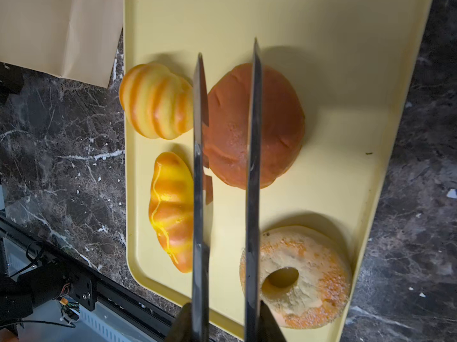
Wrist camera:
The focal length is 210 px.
In the wrist view, the vertical jog that puts the tool tip in line with the tray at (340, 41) is 109 millimetres up.
The off-center distance of the tray from the gripper centerline is 89 millimetres right.
Depth-wise, along the approach, the tray lies in front of the fingers by 132 millimetres.
